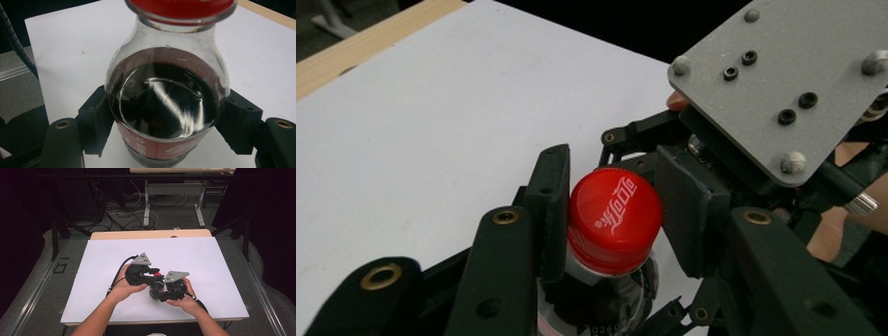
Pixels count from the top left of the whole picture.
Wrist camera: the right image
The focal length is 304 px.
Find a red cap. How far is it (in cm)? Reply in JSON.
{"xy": [615, 219], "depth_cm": 9.0}
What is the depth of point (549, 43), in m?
0.47
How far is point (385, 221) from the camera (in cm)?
27.4
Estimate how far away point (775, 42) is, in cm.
10.6
